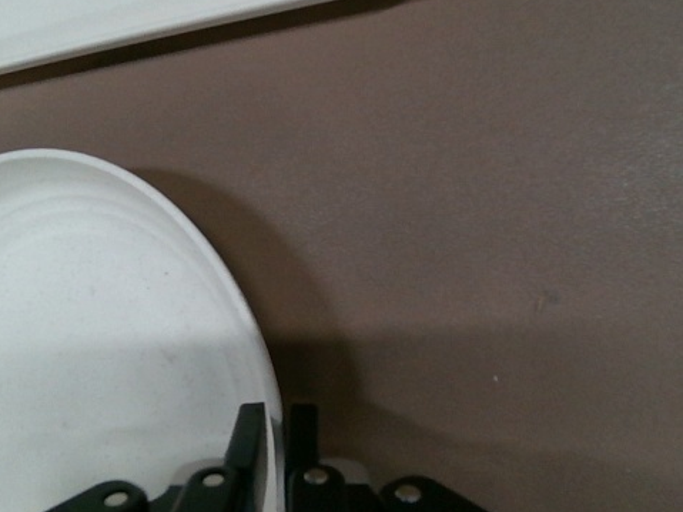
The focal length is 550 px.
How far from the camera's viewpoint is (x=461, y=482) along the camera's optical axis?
16.0 centimetres

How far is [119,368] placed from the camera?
0.189m

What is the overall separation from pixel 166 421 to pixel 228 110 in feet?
0.355

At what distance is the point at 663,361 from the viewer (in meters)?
0.145

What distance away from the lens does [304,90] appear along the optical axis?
0.181 meters

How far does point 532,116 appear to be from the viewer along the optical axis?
15.7cm

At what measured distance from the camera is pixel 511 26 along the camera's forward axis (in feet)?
0.525

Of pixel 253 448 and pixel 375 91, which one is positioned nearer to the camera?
pixel 253 448

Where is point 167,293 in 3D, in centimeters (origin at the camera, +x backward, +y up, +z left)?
(-18.3, -1.2, 5.8)

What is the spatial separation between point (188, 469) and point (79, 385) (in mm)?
53

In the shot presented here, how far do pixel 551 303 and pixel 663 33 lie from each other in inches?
3.05

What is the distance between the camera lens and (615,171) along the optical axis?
15.0 centimetres

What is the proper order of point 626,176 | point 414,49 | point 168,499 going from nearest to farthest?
point 168,499
point 626,176
point 414,49

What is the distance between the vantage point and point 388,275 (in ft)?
0.556

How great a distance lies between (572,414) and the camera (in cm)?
15.1

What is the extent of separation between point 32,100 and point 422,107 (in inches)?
6.50

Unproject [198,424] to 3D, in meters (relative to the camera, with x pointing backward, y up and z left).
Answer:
(-0.178, -0.054, 0.046)

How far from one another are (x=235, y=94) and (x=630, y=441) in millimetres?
158

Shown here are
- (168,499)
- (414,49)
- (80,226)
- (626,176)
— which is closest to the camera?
(168,499)

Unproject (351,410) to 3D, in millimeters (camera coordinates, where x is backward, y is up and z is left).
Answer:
(-171, -47, -3)

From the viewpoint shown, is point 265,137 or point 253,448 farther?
point 265,137

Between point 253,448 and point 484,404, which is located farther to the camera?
point 484,404

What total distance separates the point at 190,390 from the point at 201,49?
120 mm
